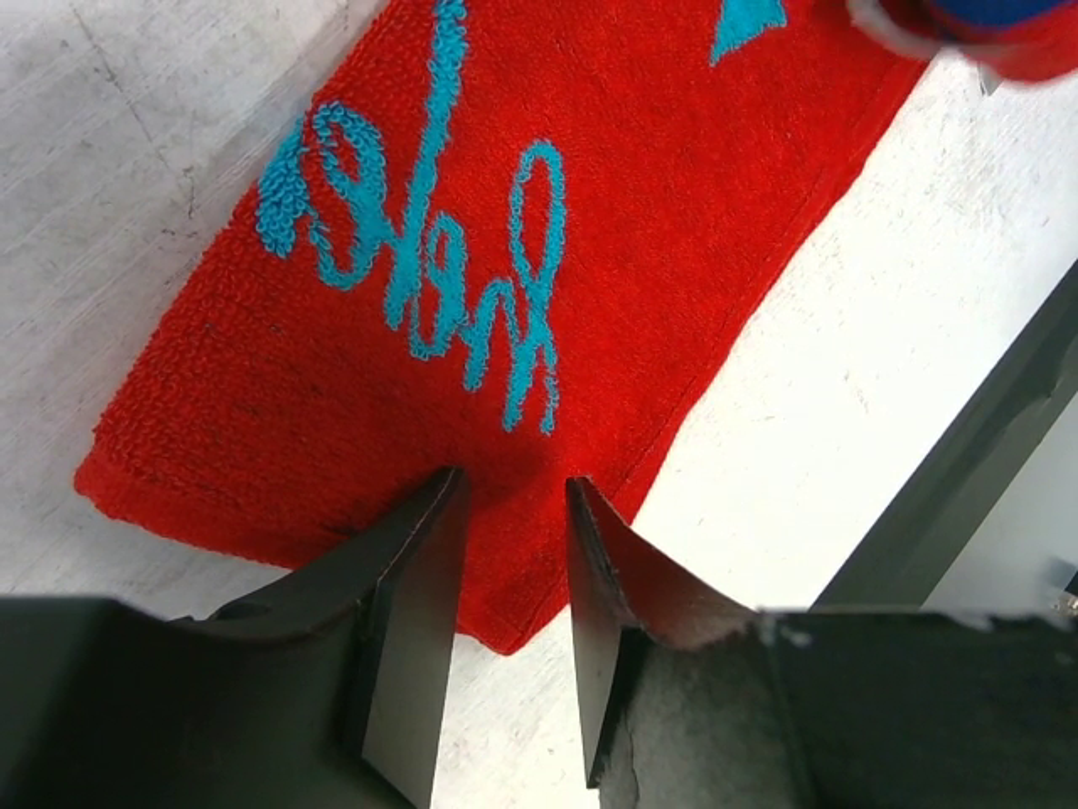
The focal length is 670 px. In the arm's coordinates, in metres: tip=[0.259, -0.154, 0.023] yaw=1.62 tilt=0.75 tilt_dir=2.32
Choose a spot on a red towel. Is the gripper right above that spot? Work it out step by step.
Red towel: pixel (514, 236)
Where the gripper would land: (501, 479)
Error right in the image ≈ 0.004 m
Error up in the image ≈ 0.055 m
Image right, in the arm's axes = (cos(yaw), sin(yaw)) = (cos(1.62), sin(1.62)) = (-0.049, 0.999)
Image up, in the arm's axes = (-sin(yaw), cos(yaw)) = (-0.999, -0.049)
Move = error right × image right + error up × image up = 0.004 × (-0.049, 0.999) + 0.055 × (-0.999, -0.049) = (-0.055, 0.001) m
New position = tip + move = (0.259, -0.154) + (-0.055, 0.001) = (0.204, -0.153) m
Distance to move = √((-0.055)² + 0.001²) = 0.055 m
Lined up (within 0.02 m)? 0.055 ≥ 0.02, so no
